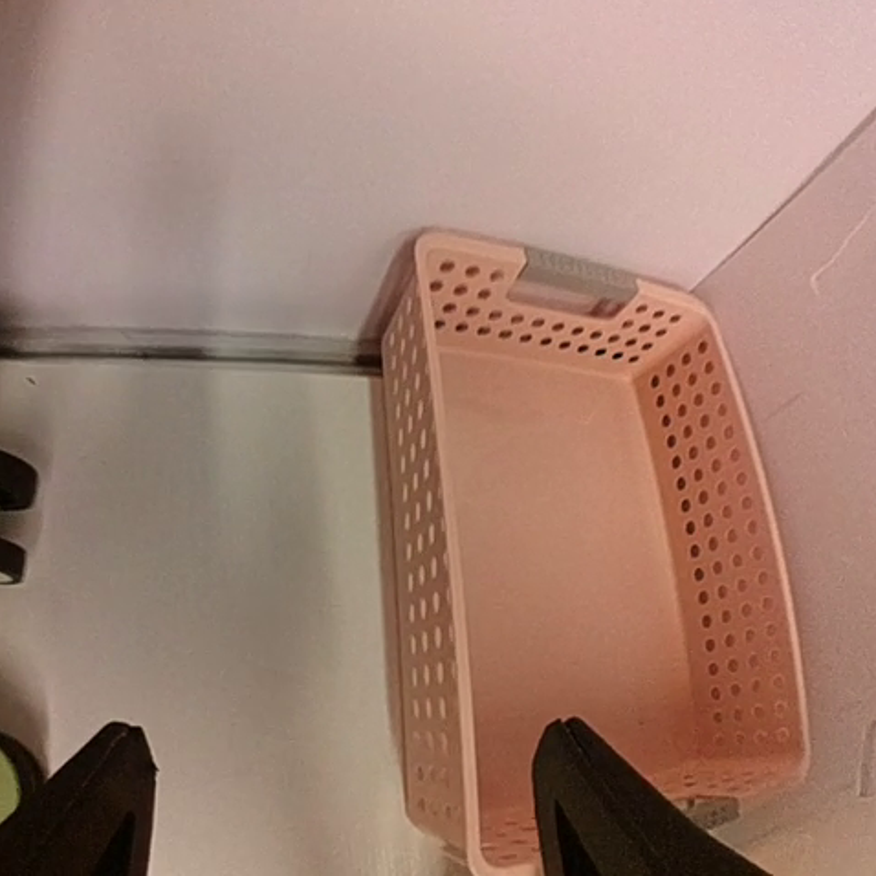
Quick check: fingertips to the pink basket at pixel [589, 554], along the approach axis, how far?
22.2 centimetres along the approach axis.
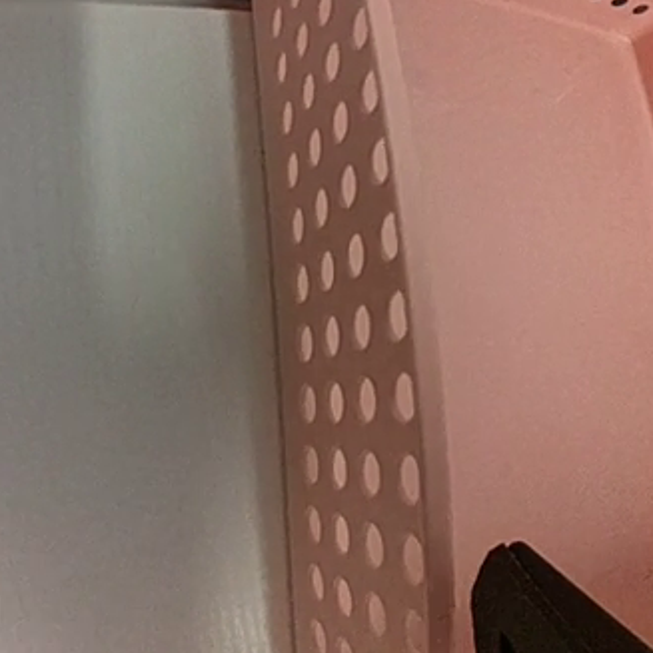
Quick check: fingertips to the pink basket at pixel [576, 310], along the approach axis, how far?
13.3 centimetres along the approach axis.
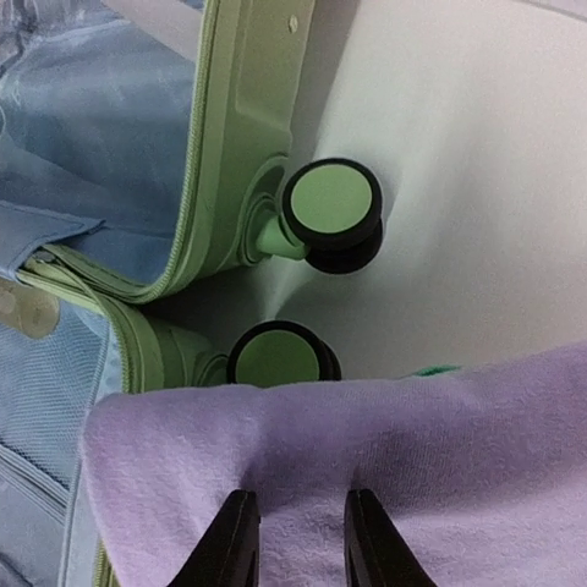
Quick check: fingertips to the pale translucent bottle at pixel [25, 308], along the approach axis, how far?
19.8 centimetres along the approach axis.
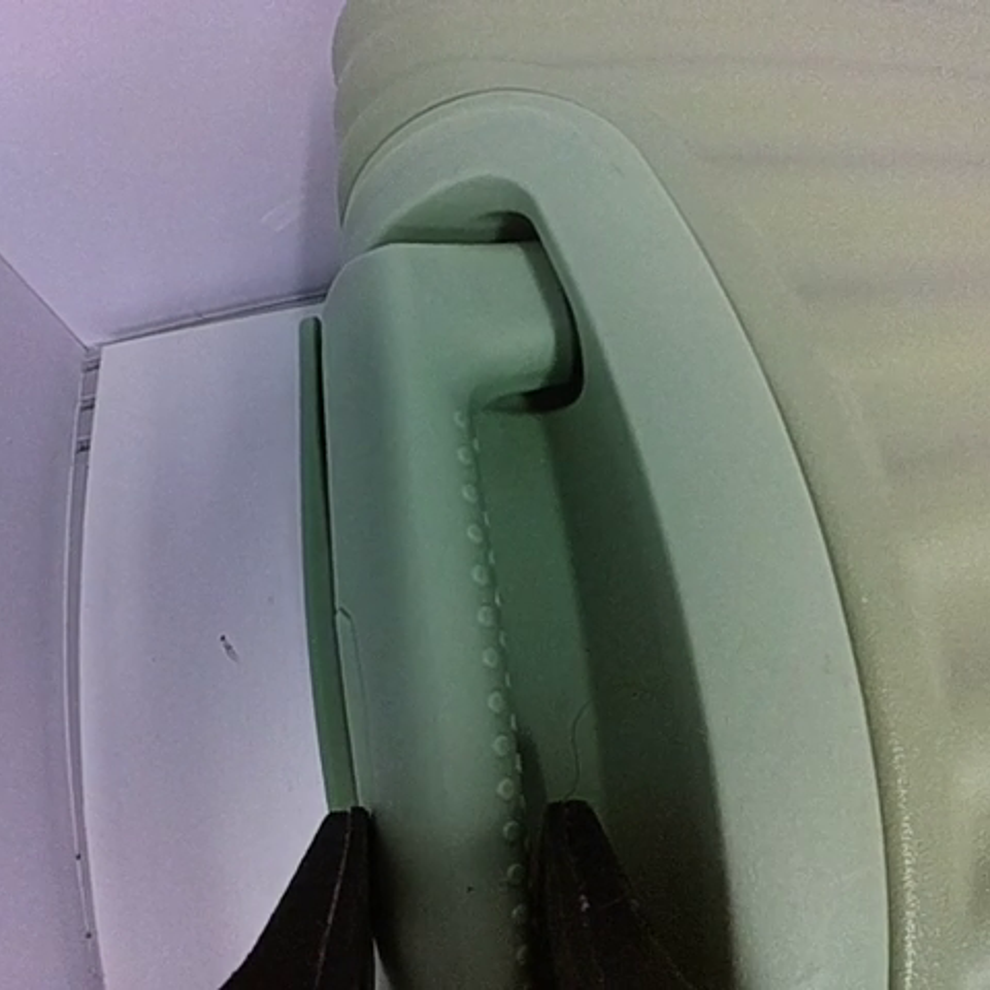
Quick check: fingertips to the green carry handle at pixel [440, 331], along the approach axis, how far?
4.0 centimetres along the approach axis.
